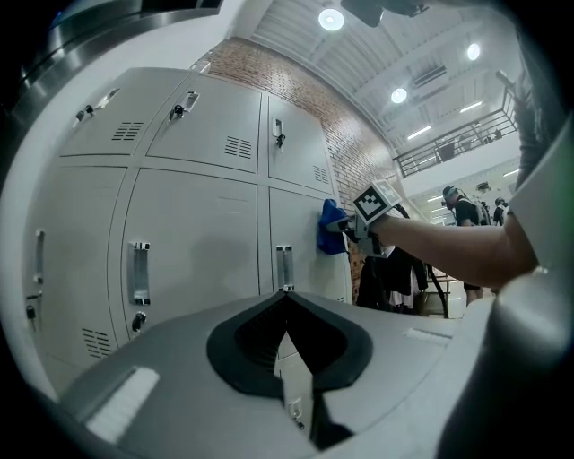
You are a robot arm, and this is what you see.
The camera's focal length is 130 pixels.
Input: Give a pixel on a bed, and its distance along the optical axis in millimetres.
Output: Not in view
